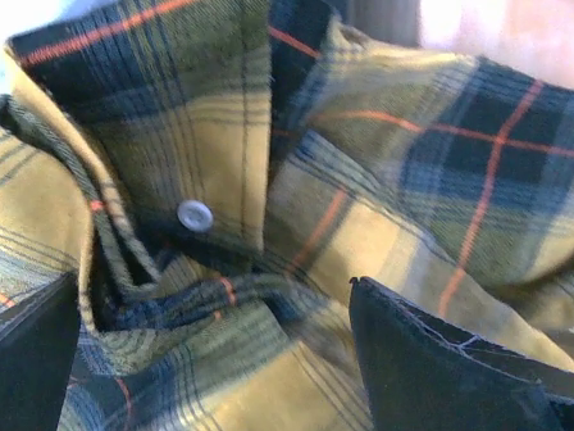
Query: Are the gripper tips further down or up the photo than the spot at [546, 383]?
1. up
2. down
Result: 1.
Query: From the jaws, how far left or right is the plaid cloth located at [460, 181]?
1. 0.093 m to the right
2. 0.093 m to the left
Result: 1.
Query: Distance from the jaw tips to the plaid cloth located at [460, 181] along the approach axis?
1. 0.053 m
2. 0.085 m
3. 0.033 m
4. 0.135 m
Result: 1.
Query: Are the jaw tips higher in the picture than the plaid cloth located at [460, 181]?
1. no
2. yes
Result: 1.
